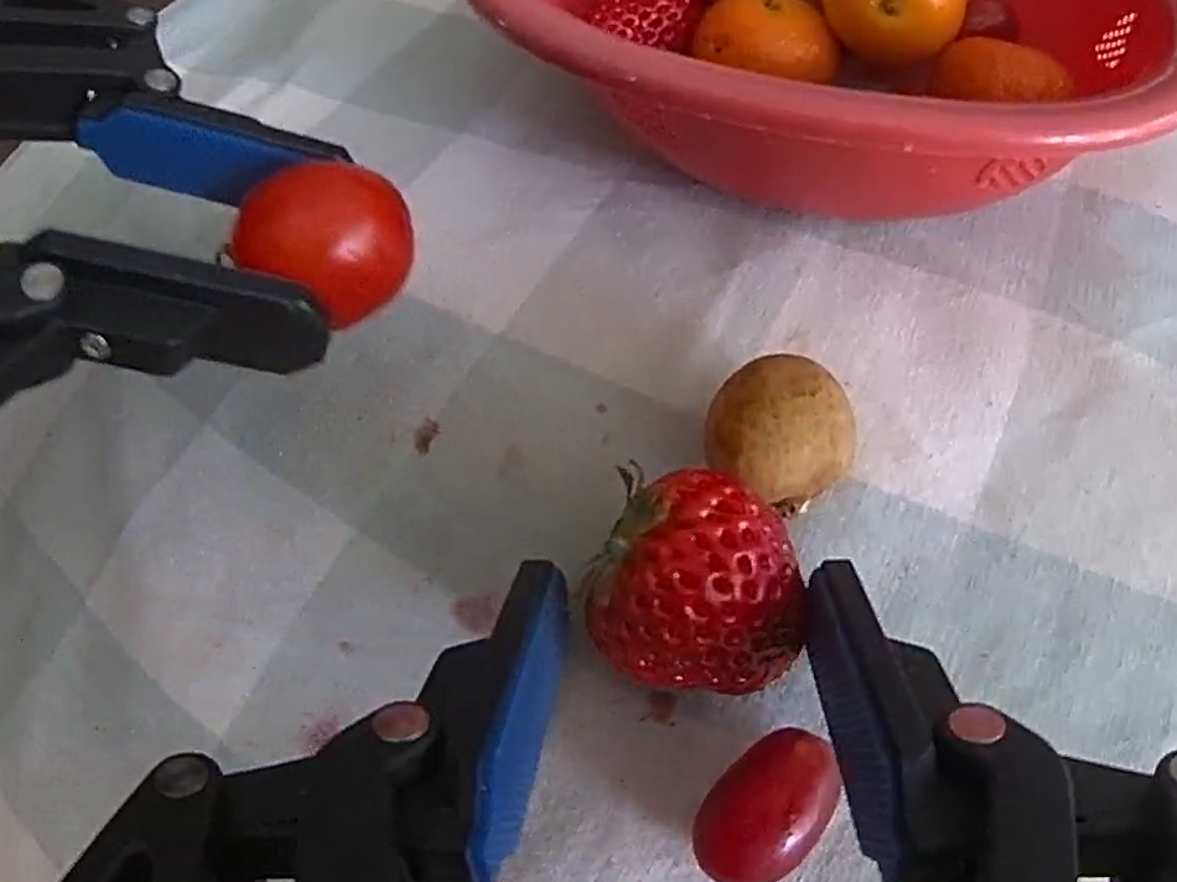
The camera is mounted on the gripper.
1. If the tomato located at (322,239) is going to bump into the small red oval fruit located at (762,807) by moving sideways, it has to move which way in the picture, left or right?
right
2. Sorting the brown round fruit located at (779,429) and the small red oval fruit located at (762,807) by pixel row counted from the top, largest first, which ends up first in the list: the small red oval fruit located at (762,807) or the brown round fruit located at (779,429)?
the small red oval fruit
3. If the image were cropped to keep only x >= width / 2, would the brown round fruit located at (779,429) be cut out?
no
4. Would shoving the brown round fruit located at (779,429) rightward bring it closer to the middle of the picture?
no
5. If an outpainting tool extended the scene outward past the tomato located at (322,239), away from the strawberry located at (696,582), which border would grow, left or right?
left
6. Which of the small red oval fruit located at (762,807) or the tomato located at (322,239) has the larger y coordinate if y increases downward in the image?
the small red oval fruit
